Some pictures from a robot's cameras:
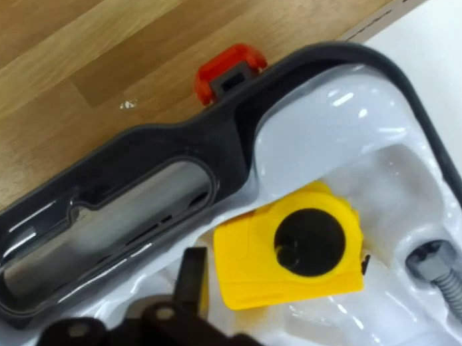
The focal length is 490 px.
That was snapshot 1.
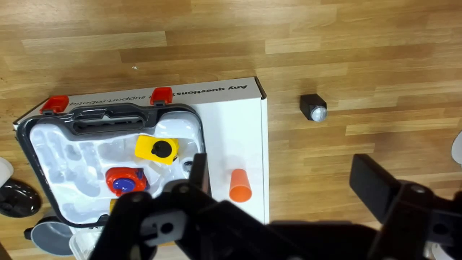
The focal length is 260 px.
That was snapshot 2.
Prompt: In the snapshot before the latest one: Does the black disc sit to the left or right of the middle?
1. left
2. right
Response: 2

